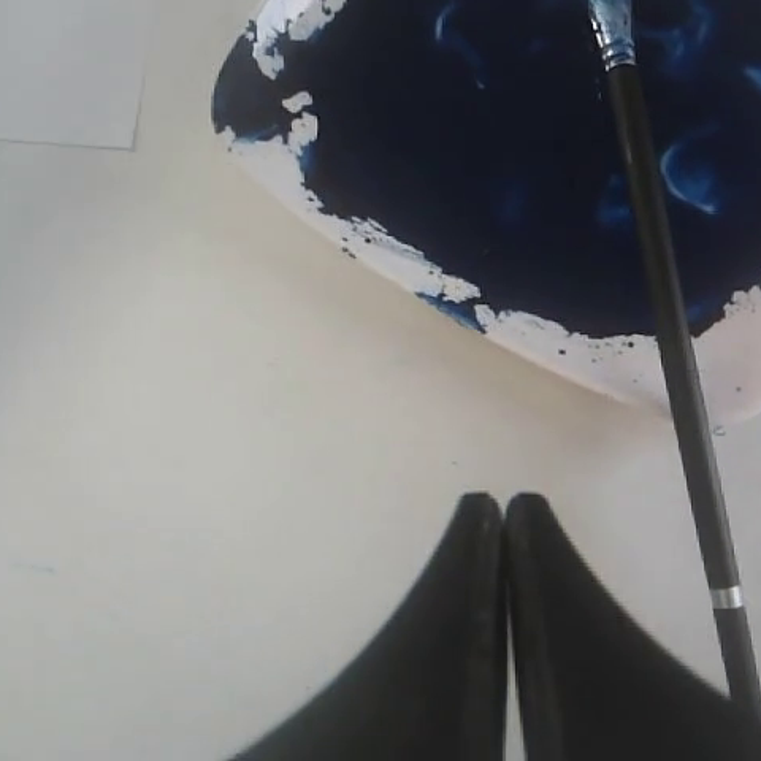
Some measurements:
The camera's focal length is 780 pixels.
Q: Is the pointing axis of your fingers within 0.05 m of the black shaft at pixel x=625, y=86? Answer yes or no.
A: No
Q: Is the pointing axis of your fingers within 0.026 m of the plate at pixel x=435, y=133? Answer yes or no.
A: No
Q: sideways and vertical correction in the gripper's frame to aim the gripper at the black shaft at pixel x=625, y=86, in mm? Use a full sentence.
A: To line the gripper up with the black shaft at pixel x=625, y=86 in its own frame, it should move 54 mm right and 62 mm up.
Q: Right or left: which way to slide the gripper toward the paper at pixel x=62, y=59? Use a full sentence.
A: To center on the paper at pixel x=62, y=59, the arm must translate left.
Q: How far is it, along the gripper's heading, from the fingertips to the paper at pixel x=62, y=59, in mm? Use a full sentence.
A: The forward offset of the paper at pixel x=62, y=59 from the gripper's fingertips along the approach axis is 241 mm.
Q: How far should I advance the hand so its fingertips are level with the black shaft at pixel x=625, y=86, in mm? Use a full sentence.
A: The remaining forward travel before the fingers are even with the black shaft at pixel x=625, y=86 is 218 mm.
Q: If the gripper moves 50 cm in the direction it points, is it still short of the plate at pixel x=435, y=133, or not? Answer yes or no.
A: No
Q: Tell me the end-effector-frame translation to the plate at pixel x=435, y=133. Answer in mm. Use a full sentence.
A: The hand-frame displacement from the fingertips to the plate at pixel x=435, y=133 is 20 mm left, 45 mm up and 213 mm forward.
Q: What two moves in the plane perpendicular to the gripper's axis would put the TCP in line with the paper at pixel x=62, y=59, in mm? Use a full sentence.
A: In the end effector's frame, pointing the fingers straight at the paper at pixel x=62, y=59 calls for a shift of 171 mm left and 71 mm up.
